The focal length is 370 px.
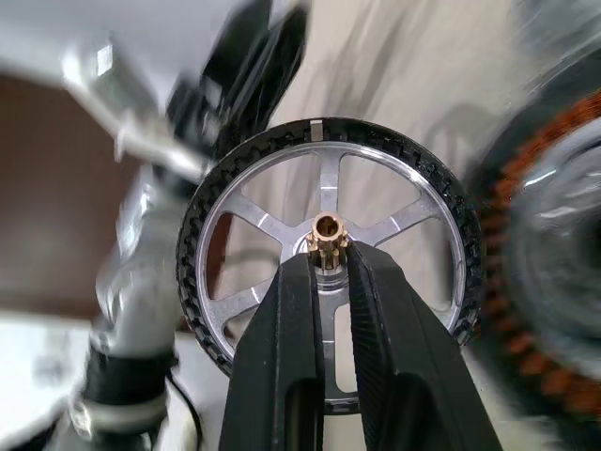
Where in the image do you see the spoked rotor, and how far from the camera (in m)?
[328,183], 0.120 m

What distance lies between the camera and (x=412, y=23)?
0.804ft

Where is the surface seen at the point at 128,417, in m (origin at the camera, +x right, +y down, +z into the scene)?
(-0.104, 0.120, 0.232)

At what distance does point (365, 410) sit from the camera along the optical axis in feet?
0.23

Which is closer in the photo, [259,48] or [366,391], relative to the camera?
[366,391]

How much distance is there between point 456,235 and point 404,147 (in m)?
0.03

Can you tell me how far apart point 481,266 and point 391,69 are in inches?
7.74

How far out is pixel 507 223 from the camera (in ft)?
0.41

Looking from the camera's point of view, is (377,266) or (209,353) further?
(209,353)

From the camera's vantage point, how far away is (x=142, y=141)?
0.19 m

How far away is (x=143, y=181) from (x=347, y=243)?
16.5 centimetres

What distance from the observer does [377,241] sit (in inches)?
4.51

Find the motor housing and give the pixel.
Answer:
[535, 244]

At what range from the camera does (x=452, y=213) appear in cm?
11.0

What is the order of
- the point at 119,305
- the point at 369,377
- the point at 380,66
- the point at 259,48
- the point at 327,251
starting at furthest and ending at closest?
the point at 380,66, the point at 119,305, the point at 259,48, the point at 327,251, the point at 369,377

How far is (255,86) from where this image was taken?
0.18m

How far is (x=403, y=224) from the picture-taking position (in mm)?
113

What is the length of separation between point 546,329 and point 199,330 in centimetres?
10.4

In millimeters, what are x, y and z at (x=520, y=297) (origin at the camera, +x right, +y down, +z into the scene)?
(72, 23, 119)
